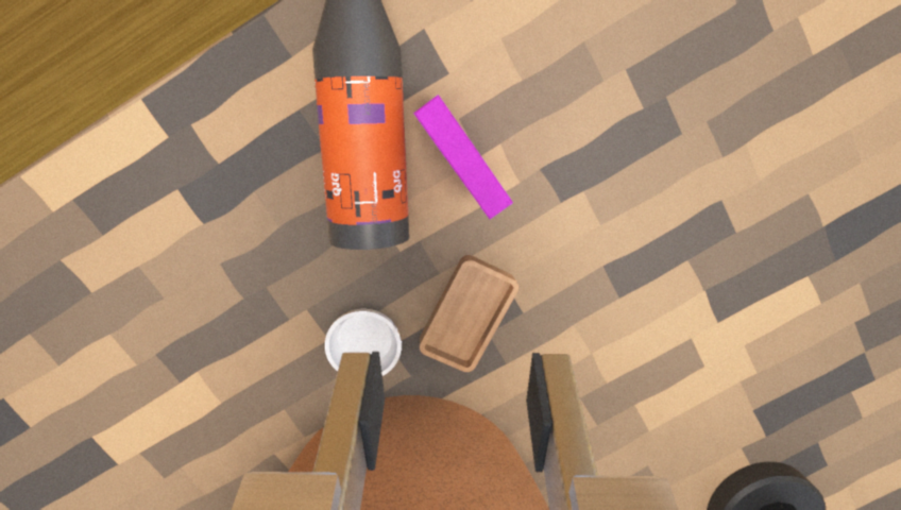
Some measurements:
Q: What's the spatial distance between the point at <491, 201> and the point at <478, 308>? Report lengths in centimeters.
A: 12.9 cm.
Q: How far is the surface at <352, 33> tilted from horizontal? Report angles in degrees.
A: 21 degrees.
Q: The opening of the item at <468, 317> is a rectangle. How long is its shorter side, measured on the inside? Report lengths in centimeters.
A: 3.6 cm.
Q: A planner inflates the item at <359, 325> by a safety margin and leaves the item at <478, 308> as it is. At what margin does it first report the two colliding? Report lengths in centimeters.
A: 1.3 cm.
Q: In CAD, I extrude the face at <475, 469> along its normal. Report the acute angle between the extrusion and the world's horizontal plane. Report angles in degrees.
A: 4 degrees.
